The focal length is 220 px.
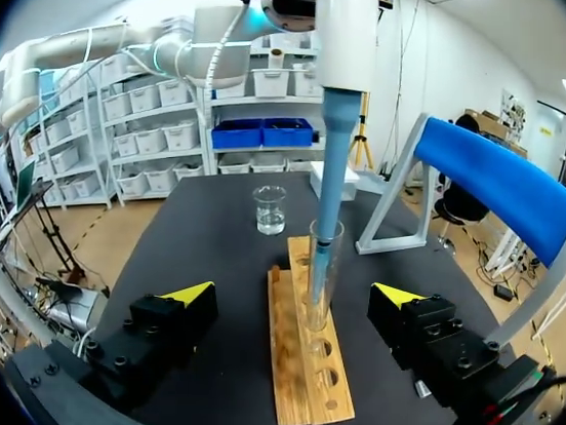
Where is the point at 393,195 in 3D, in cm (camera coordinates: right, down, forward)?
(18.2, -2.8, 32.4)

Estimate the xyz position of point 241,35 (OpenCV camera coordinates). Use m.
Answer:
(-0.070, -0.276, 0.250)

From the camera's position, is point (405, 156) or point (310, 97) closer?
point (405, 156)

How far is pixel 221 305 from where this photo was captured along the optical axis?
0.30 metres

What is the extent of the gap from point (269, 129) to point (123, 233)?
5.285 feet

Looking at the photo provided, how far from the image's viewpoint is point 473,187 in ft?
0.56

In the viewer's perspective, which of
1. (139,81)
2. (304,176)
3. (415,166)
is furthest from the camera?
(415,166)

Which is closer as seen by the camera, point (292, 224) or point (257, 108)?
point (292, 224)

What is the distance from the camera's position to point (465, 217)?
1.11 metres

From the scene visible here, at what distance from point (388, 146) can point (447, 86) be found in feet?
4.30

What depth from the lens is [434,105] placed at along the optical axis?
6.682 feet

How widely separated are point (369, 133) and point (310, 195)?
2100mm

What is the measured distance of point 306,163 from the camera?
2118 millimetres

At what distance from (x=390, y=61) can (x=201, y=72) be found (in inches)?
97.67

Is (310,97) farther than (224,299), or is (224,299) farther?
(310,97)

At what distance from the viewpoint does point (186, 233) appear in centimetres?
44.6

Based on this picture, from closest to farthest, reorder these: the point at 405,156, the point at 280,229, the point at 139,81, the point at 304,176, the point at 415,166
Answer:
the point at 405,156
the point at 280,229
the point at 304,176
the point at 139,81
the point at 415,166

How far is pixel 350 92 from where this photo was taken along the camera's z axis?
2.84 inches

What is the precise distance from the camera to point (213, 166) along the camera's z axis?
6.100 ft

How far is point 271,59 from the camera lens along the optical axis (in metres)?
1.27

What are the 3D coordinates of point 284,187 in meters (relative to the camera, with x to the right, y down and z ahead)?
(0.004, -0.073, 0.624)

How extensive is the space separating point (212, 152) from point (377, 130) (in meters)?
1.83

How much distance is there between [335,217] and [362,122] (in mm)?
1963
